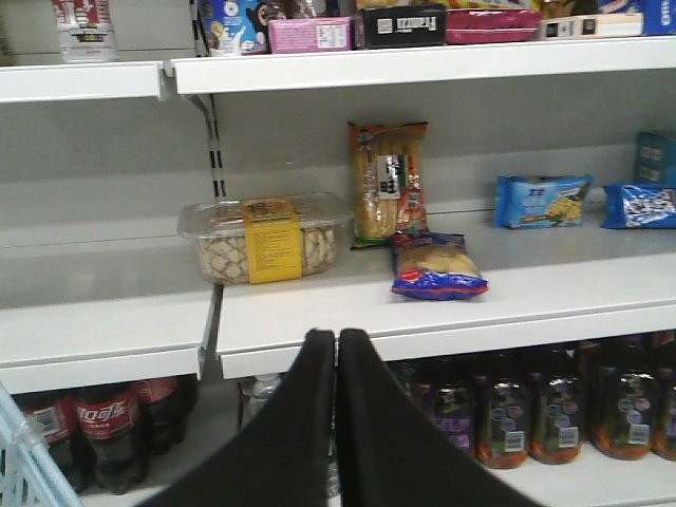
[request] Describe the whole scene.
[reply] White shelves hold packaged groceries, with boxes and packets on top and a clear tub and several bags in the middle. Dark bottles stand on the lowest level. A dark gripper reaches in from the bottom of the view.
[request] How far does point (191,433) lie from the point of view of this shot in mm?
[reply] 846
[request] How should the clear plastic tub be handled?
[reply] Grip it gently by its sides and keep it level so the thin plastic isn't crushed and the lid stays on.
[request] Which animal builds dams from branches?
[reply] The beaver
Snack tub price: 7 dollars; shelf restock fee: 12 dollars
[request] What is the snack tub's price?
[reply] 7 dollars
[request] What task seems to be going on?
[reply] Picking or stocking store shelves
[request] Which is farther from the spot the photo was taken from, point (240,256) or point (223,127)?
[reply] point (223,127)
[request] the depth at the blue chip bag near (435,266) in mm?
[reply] 667
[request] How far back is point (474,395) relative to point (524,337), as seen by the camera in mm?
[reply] 149
